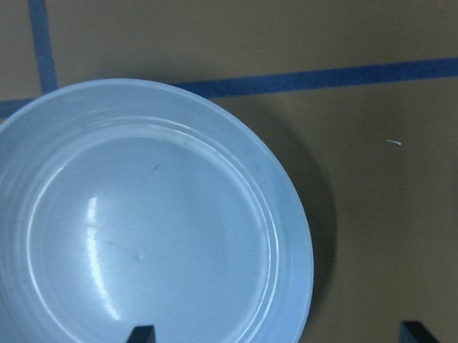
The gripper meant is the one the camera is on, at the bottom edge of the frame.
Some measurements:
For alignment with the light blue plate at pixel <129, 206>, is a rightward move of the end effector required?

No.

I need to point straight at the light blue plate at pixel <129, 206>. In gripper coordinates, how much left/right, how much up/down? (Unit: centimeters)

Left: 7.9 cm; up: 4.2 cm.

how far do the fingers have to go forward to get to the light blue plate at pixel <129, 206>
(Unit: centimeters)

~7.5 cm.

